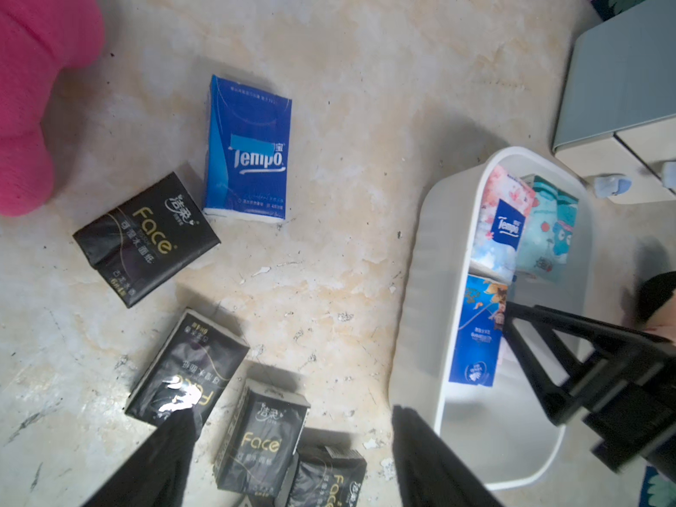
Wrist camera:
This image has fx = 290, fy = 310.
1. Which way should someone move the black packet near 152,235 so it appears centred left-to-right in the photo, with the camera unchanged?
right
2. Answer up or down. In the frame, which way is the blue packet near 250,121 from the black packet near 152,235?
up
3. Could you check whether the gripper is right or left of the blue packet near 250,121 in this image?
right
